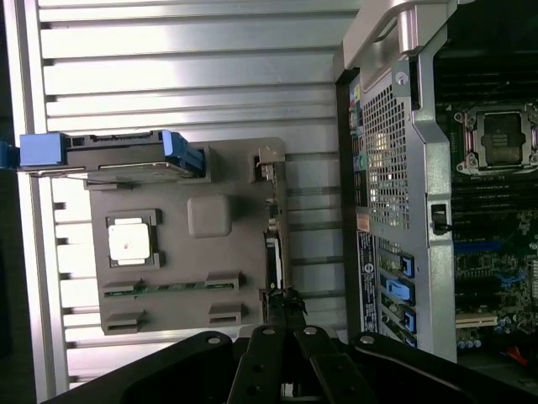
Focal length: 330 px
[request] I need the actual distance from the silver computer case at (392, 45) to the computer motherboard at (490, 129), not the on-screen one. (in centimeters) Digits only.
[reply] 19.5
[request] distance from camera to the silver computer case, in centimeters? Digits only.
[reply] 24.3
